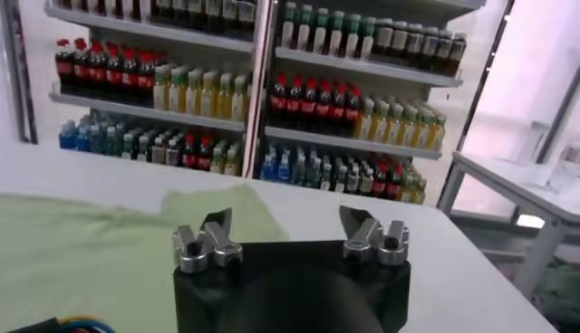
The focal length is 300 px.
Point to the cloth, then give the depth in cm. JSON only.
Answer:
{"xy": [90, 253], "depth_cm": 36.5}

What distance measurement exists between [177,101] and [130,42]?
52.9cm

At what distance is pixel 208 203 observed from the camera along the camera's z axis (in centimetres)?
52.3

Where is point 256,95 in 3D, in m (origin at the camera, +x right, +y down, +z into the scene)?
(-0.159, -0.318, 1.278)

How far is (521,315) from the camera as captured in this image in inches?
15.56

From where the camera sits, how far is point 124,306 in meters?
0.305

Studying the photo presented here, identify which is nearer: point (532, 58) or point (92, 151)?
point (92, 151)

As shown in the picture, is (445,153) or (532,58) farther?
(532,58)

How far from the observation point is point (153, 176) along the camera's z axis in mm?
584

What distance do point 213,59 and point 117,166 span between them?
119.5 cm

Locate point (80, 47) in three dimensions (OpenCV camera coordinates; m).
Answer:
(-0.959, -0.552, 1.339)

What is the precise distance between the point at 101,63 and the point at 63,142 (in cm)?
43.0

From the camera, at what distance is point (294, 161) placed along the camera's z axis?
152.7 cm

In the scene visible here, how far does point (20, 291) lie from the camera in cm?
30.0

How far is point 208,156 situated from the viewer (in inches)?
58.29

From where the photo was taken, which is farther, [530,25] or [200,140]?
[530,25]

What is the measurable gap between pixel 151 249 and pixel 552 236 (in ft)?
3.355

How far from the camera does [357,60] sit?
1.369 metres
